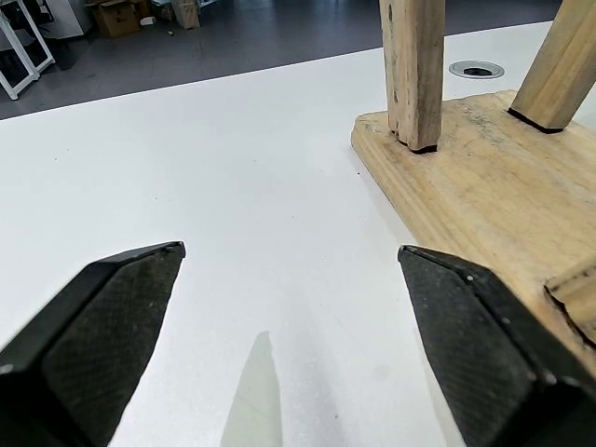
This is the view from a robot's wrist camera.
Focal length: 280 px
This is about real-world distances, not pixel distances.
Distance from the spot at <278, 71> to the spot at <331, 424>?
16.7 inches
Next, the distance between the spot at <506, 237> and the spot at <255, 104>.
11.3 inches
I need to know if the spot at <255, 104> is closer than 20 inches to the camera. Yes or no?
Yes
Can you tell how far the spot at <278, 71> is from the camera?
15.7 inches
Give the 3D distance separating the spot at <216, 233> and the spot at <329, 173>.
4.0 inches
